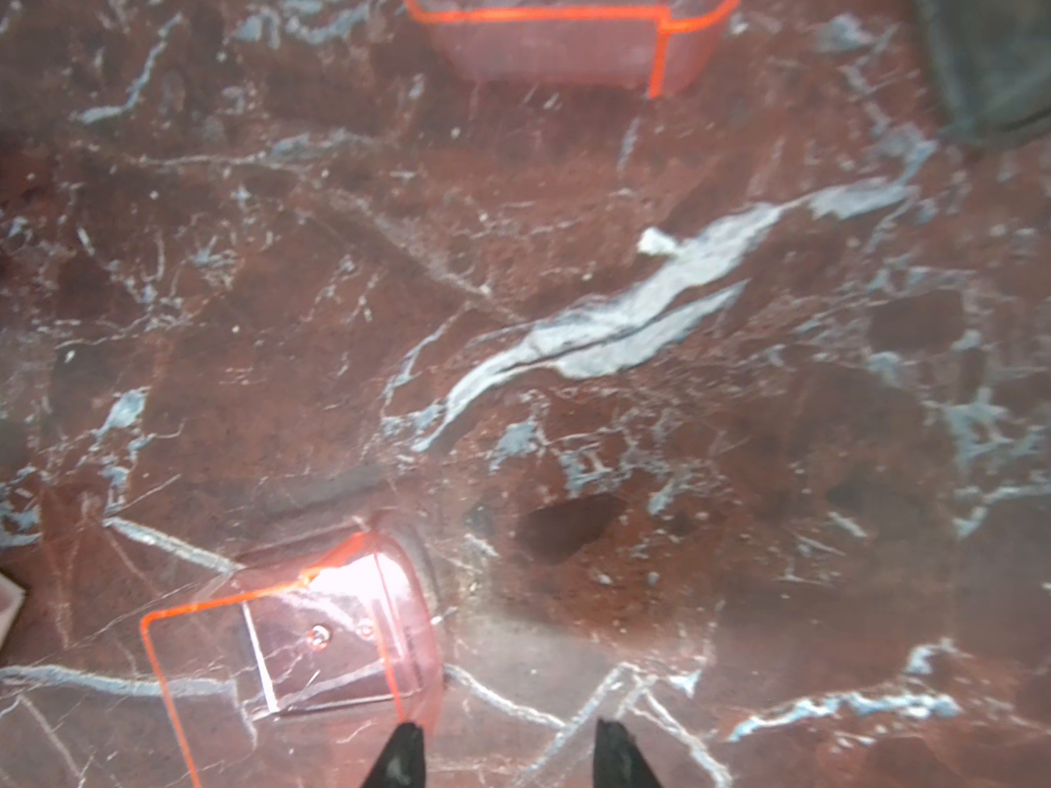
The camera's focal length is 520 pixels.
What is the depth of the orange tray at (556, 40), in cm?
12.0
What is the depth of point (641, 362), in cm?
13.1
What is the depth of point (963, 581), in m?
0.130
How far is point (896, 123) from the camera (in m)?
0.116
